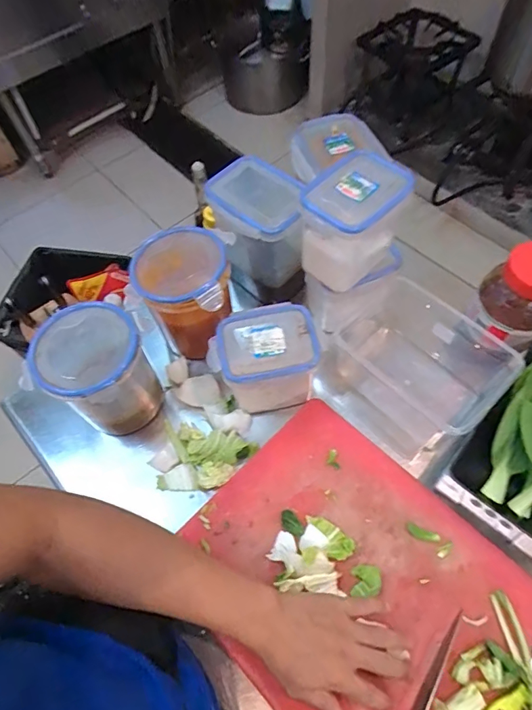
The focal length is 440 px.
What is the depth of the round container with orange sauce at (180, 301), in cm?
64.6
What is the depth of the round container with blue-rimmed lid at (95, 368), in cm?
59.9
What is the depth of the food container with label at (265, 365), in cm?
60.5
